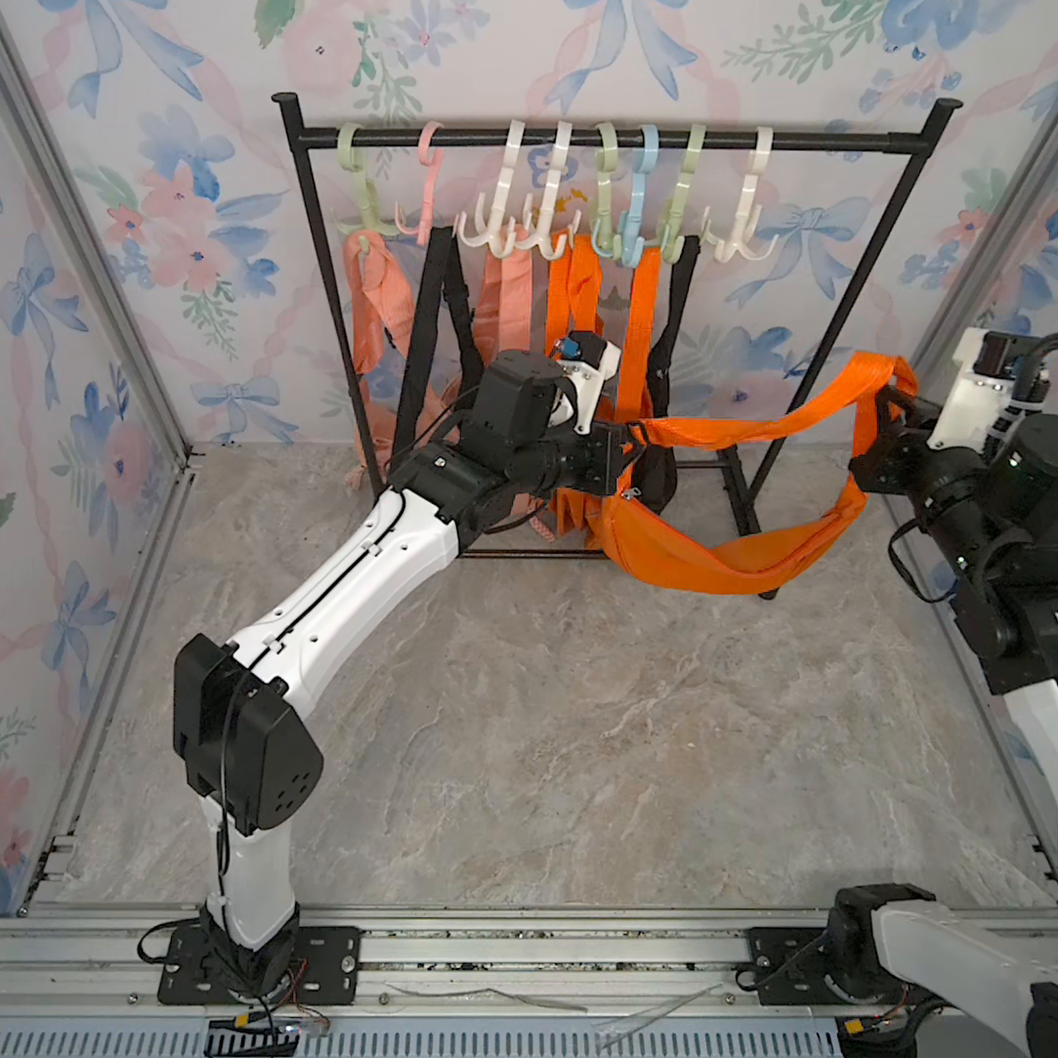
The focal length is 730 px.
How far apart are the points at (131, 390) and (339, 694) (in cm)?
58.5
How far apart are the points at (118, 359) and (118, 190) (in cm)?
25.1
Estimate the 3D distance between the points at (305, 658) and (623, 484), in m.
0.403
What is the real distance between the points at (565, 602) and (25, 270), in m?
0.804
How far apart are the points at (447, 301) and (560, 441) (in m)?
0.309
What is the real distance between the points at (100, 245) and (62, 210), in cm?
7.3
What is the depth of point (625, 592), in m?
1.063
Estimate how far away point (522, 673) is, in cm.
98.2
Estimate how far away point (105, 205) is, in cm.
94.3
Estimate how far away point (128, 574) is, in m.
1.139
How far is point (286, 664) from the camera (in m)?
0.477
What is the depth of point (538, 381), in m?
0.580
